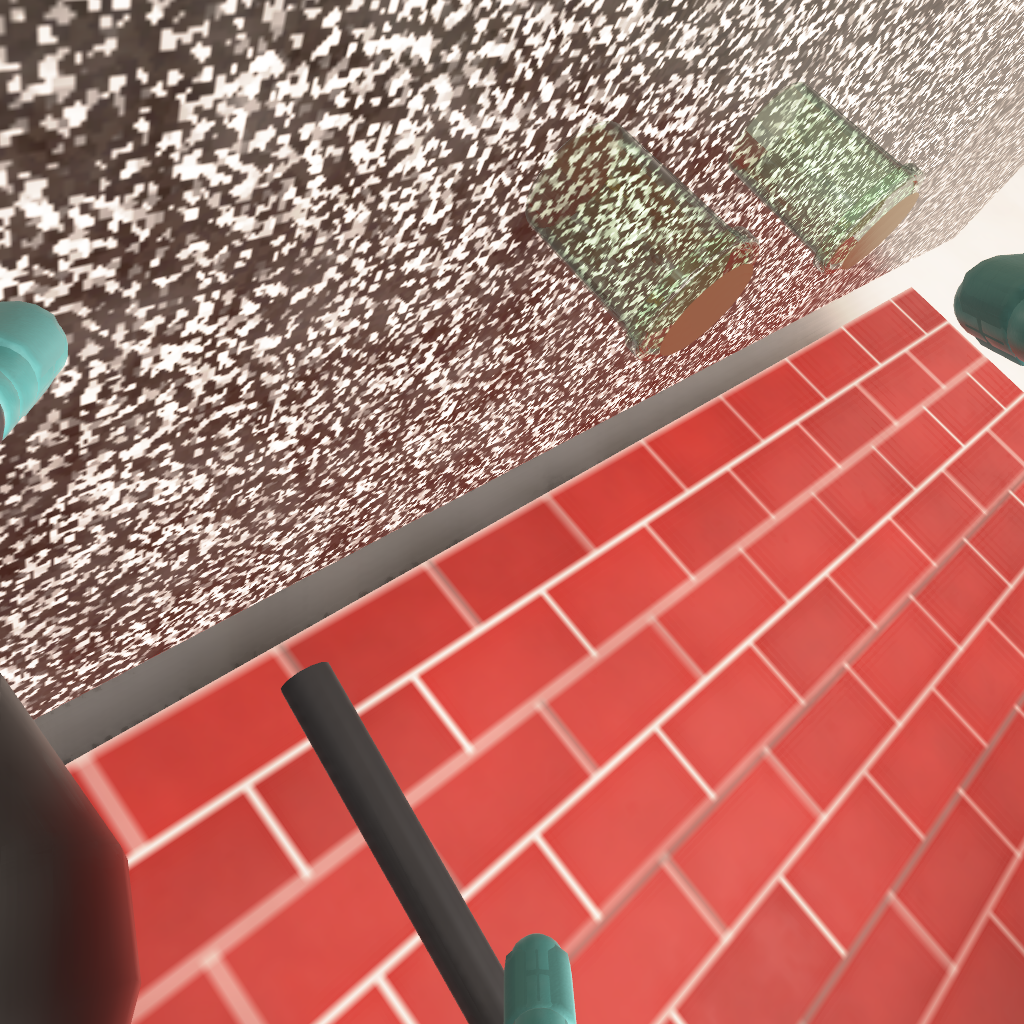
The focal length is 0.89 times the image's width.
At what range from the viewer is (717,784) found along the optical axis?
0.76m

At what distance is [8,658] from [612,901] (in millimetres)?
444

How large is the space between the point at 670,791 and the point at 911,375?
0.76m

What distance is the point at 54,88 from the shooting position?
23.2 centimetres

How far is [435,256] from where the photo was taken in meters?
0.42

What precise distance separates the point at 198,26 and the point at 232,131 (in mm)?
39

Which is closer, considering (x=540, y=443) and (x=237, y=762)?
(x=237, y=762)

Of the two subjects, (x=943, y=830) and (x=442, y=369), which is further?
(x=943, y=830)

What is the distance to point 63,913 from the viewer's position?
20.1 centimetres

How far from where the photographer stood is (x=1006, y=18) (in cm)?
70.0

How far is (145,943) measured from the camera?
21.67 inches

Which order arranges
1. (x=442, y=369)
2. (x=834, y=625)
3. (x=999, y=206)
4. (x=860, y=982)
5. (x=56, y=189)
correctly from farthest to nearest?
(x=999, y=206) → (x=834, y=625) → (x=860, y=982) → (x=442, y=369) → (x=56, y=189)

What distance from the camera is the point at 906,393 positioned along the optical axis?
3.958 ft

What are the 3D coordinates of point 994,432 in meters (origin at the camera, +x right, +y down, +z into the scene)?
(0.647, -0.107, 1.234)

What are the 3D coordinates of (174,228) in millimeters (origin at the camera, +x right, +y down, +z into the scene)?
(-109, -92, 298)

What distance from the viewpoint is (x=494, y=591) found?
787mm

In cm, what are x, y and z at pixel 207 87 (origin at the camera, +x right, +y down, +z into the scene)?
(-8.7, -12.1, 26.3)

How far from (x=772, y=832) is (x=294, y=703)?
0.60 metres

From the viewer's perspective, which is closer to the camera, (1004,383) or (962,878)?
(962,878)

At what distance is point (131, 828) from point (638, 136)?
50.7 centimetres

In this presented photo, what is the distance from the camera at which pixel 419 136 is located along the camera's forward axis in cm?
34.4

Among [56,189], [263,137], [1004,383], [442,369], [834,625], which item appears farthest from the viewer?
[1004,383]

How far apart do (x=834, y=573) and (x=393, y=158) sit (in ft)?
2.46
